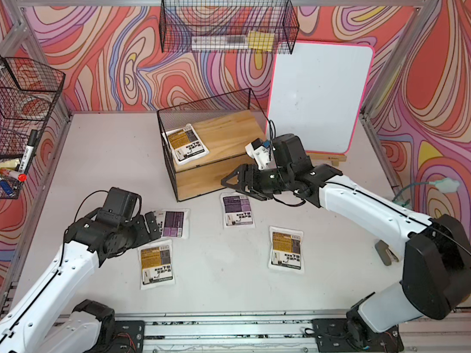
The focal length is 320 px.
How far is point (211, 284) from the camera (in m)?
0.83
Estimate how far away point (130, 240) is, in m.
0.69
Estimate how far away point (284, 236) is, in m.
0.90
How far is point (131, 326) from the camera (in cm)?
75.9
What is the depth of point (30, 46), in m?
1.01
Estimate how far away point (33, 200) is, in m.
1.04
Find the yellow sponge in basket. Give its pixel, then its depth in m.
(267, 40), 0.926 m
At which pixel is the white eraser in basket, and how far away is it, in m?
(229, 41), 0.841 m
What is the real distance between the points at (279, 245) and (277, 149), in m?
0.33
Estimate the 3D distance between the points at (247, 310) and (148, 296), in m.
0.26
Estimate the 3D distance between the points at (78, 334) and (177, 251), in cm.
34.5
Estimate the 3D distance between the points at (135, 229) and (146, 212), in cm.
5.3
